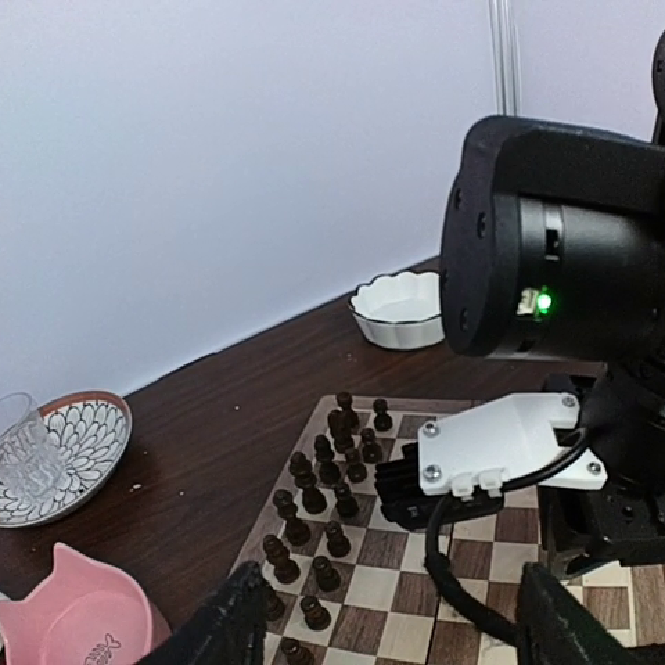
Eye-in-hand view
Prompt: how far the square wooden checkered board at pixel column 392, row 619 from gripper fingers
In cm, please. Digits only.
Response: 18.9

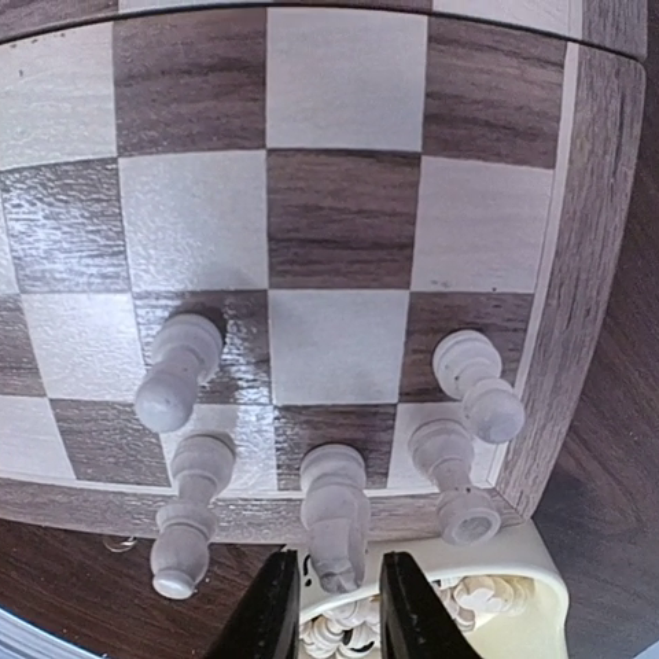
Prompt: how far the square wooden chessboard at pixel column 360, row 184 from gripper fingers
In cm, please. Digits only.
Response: 8.3

